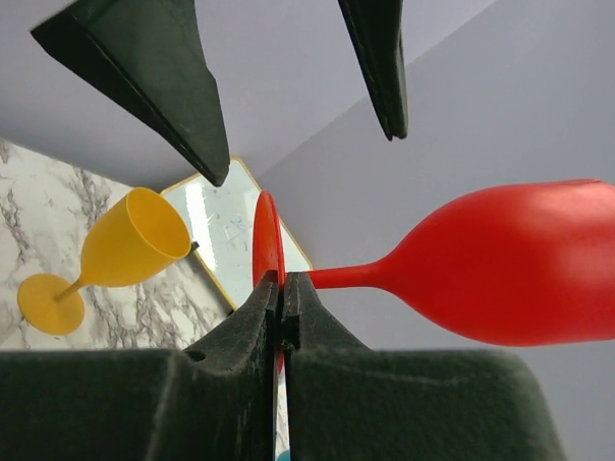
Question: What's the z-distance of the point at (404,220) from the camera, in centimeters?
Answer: The point at (404,220) sits about 81 centimeters away.

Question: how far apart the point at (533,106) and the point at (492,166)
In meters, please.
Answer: Roughly 0.13 meters in a straight line.

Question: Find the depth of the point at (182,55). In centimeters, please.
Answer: I'd say 15 centimeters.

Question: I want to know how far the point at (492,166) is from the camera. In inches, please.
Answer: Somewhere near 30 inches.

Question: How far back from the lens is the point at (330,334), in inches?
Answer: Roughly 3 inches.

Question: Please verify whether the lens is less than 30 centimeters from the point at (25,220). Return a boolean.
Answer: False

